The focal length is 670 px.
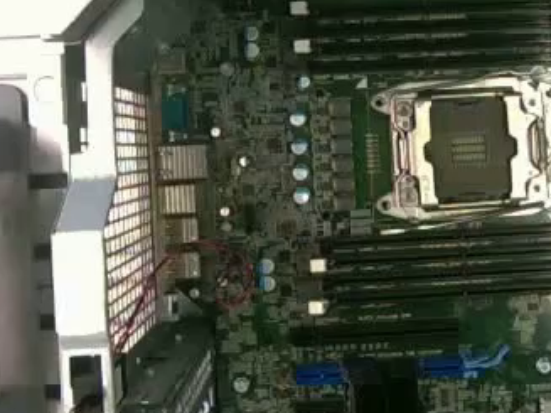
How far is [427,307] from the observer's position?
1.187ft

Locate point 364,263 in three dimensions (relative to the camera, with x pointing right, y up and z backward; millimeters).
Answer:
(49, -31, -361)

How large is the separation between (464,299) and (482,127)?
9.4 centimetres

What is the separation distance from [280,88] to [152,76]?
0.222 ft

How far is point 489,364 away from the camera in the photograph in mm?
351

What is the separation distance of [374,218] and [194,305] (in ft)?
0.354

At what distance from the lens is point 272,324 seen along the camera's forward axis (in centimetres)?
37.1

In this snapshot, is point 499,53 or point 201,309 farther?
point 201,309

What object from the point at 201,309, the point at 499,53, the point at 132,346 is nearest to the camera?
the point at 132,346

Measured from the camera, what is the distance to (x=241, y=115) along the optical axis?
0.362m

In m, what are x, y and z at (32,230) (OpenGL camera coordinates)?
(-0.137, -0.012, -0.396)

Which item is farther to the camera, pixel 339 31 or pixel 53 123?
pixel 53 123

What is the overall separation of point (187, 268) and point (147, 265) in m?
0.035

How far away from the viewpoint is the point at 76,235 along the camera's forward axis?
0.218 m

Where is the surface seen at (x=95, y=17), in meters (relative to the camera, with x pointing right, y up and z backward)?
(-0.060, 0.064, -0.225)

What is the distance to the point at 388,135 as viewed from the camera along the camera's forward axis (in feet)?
1.162

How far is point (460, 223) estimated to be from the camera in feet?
1.164

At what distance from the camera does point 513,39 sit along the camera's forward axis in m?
0.343

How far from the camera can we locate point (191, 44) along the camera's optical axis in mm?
361

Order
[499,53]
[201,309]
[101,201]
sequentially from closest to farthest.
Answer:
[101,201] < [499,53] < [201,309]

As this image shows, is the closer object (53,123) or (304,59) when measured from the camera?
(304,59)

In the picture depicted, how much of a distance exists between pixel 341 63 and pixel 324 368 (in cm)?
16.4

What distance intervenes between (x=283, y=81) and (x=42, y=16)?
0.160 metres
